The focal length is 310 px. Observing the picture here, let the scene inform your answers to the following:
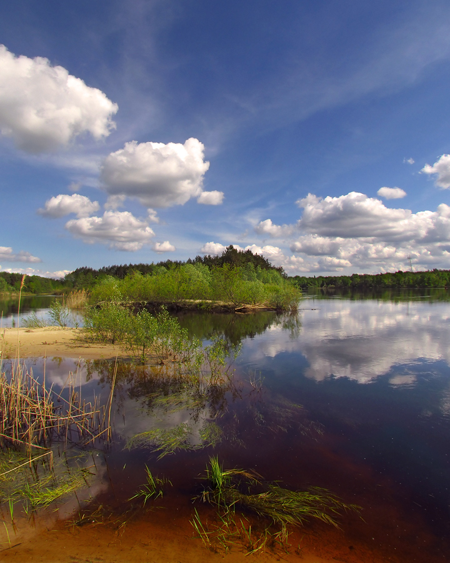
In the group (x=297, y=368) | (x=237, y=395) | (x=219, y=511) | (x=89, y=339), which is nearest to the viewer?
(x=219, y=511)

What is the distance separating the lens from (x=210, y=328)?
89.9ft

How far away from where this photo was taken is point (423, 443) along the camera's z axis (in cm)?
772

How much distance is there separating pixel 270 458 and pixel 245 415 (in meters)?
2.32

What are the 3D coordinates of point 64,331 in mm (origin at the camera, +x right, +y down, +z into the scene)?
(-11514, 3569, 22219)

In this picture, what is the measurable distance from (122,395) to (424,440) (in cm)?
914

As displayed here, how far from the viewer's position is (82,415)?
8328 millimetres

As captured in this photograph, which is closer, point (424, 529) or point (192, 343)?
point (424, 529)

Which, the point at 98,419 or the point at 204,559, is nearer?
the point at 204,559

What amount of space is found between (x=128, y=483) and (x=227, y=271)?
1439 inches

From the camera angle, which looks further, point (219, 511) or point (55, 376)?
point (55, 376)

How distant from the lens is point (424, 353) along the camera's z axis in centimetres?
1645

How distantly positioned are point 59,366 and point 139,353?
3619 millimetres

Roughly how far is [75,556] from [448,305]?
164 feet

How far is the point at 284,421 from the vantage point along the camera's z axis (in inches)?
349

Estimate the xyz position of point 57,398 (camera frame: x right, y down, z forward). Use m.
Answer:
(-5.42, 3.79, 10.00)

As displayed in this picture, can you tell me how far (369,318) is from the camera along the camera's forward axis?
30906 millimetres

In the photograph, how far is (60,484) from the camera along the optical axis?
19.6ft

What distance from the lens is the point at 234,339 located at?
857 inches

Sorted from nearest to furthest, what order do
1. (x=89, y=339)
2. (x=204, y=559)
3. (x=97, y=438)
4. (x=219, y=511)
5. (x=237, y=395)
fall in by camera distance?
(x=204, y=559)
(x=219, y=511)
(x=97, y=438)
(x=237, y=395)
(x=89, y=339)

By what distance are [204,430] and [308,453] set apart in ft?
8.92

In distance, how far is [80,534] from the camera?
4805mm

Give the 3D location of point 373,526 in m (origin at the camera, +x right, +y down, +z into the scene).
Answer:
(2.46, 4.05, 5.12)
